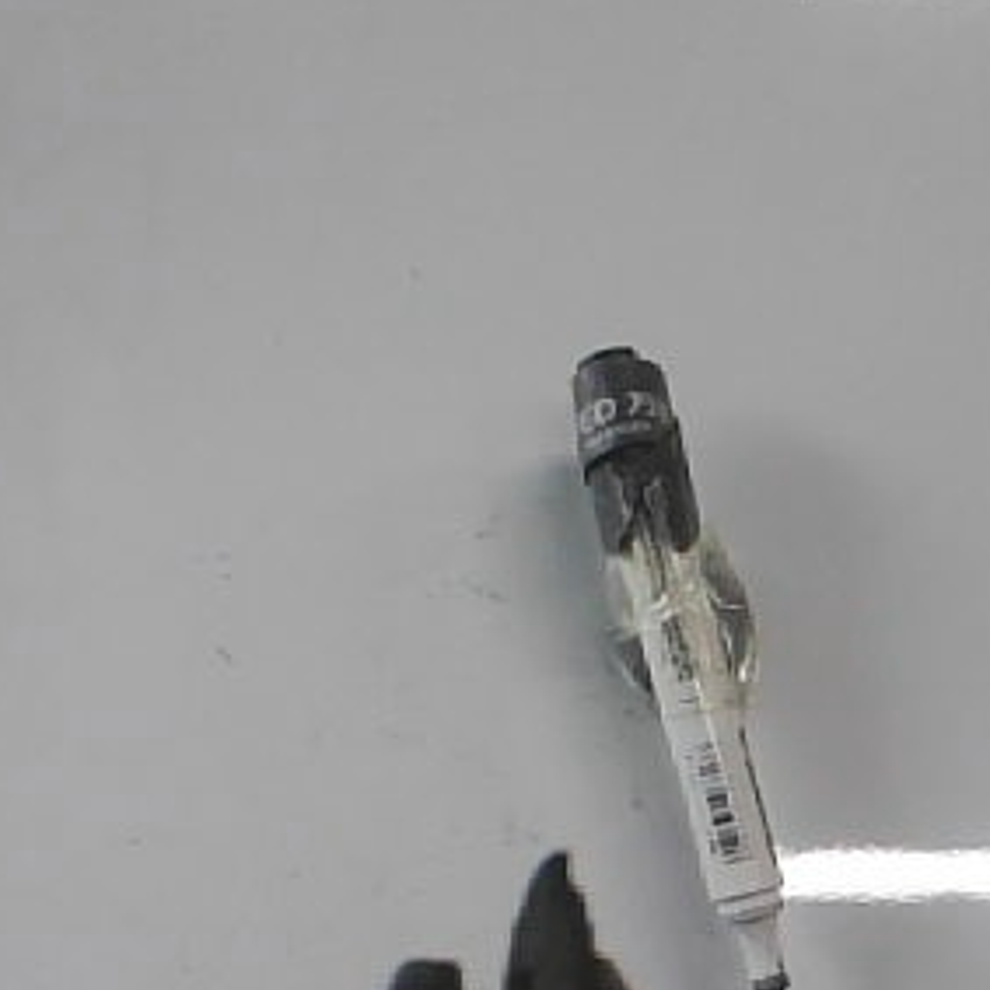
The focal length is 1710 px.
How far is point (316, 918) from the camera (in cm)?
35.4
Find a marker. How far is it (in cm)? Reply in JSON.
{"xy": [676, 592], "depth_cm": 33.4}
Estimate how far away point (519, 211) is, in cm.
37.6
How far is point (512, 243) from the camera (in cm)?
37.5
